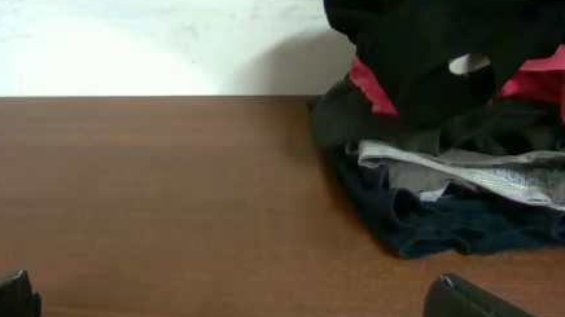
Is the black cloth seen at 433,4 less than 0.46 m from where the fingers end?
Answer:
yes
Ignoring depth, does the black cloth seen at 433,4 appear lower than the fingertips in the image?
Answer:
no
